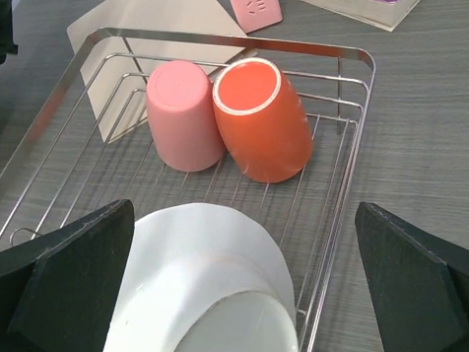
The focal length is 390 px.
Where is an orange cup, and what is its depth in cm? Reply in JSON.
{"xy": [258, 107], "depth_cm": 29.9}
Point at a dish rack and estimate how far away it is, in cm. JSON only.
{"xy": [63, 174], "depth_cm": 50.0}
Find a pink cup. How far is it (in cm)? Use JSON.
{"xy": [181, 119], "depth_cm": 33.2}
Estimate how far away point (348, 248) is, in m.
0.352
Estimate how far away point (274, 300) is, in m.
0.233
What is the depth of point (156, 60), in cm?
55.2
